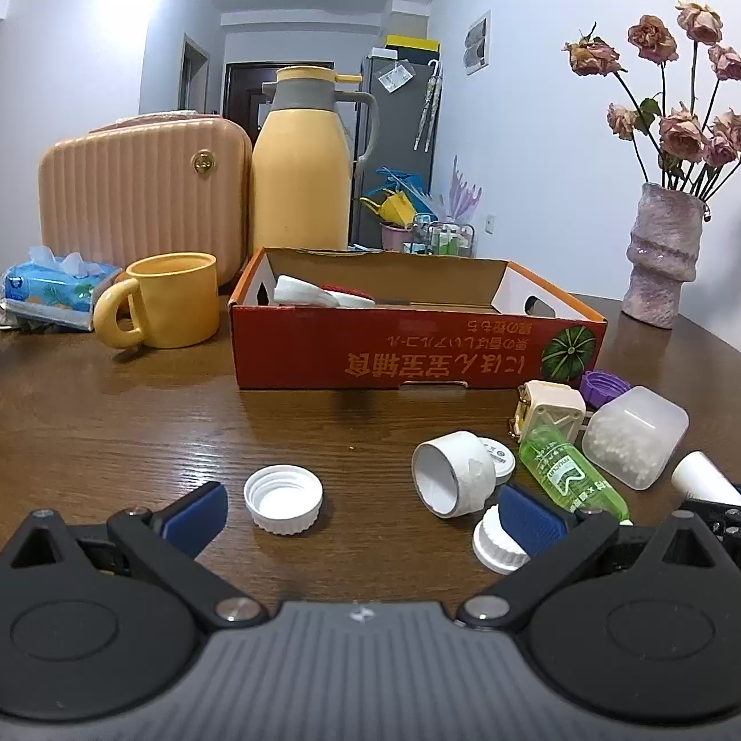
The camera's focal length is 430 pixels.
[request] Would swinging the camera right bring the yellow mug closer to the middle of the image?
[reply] no
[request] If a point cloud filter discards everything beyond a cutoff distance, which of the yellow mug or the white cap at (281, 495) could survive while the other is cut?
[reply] the white cap
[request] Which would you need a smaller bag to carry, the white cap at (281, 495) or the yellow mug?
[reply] the white cap
